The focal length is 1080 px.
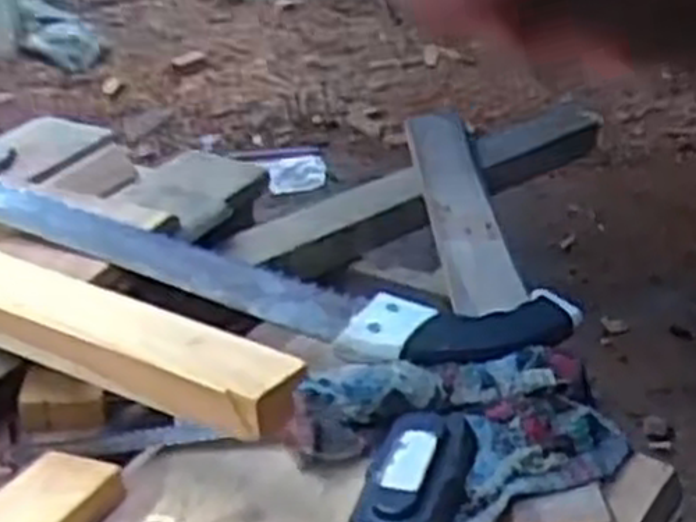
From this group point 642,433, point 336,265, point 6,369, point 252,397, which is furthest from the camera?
point 642,433

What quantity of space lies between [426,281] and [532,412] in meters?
0.265

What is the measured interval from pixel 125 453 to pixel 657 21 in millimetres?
477

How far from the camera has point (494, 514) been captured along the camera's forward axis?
0.580 meters

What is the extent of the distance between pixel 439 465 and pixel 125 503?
0.177 metres

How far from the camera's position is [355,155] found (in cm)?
265.5

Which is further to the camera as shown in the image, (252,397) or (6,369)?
(6,369)

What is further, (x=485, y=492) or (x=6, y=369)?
(x=6, y=369)

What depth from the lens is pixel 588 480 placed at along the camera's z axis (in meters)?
0.597

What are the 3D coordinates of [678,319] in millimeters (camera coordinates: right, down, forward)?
(594, 104, 1893)

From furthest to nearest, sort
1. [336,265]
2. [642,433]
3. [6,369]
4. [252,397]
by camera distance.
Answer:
[642,433]
[336,265]
[6,369]
[252,397]

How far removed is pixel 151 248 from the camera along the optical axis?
2.433 feet

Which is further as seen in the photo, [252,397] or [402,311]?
[402,311]

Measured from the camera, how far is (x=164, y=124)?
2790mm

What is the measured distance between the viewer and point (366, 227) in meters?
0.886

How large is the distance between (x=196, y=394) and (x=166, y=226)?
244 mm

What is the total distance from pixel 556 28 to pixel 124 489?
42.3 cm

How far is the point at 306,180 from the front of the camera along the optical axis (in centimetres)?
256.7

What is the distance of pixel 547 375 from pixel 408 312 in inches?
4.03

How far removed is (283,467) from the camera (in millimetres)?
638

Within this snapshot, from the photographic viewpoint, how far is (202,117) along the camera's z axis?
282.4cm

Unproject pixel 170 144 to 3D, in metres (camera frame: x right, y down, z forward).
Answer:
(-0.427, -0.282, 2.748)

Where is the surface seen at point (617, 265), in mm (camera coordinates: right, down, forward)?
(535, 7, 2116)
